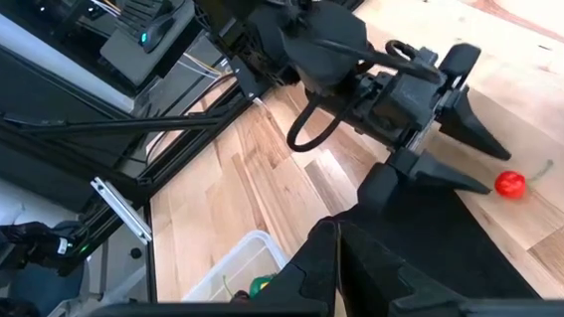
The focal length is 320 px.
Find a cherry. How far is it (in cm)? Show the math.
Location: (510, 184)
Endpoints: (510, 171), (510, 199)
Span in pixels = 199 - 171 = 28 px
Real span: about 2.6 cm
Depth = focal length * real span / span in pixels = 320 * 2.6 / 28 = 29.7 cm
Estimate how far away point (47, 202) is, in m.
2.460
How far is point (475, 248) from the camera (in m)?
0.289
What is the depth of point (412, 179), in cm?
29.3
